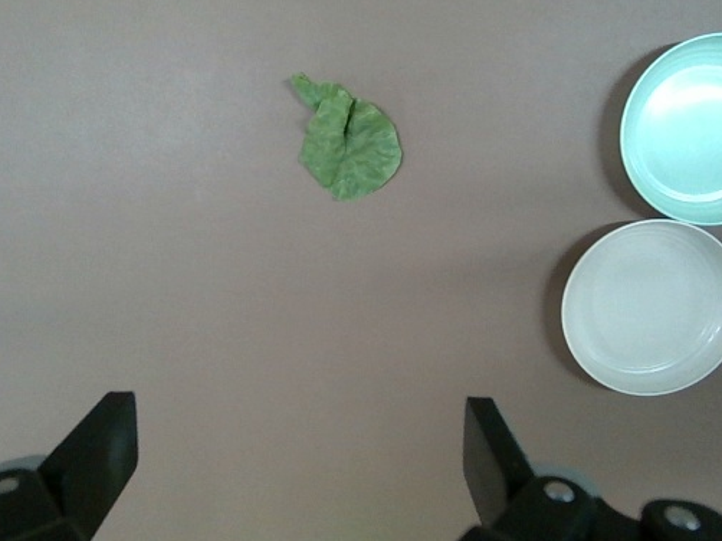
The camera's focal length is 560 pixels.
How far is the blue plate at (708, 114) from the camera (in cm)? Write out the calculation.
Physical size ≈ 19.6 cm
Opposite edges: (706, 35), (706, 223)
Size in the image = 223 - 35 = 188 px
Distance = focal length × physical size / size in the image = 560 × 19.6 / 188 = 58.4 cm
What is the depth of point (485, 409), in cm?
13.8
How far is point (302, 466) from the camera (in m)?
0.656
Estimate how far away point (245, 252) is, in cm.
62.5
